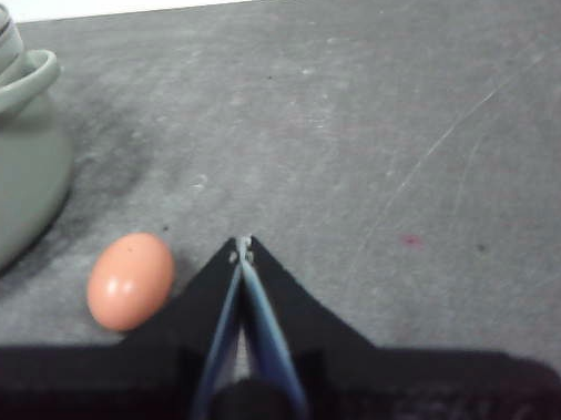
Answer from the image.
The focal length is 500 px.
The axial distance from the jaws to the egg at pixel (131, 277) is 106 millimeters.
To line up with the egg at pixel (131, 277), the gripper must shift left.
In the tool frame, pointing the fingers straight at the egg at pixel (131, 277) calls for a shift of 58 millimeters to the left and 83 millimeters down.
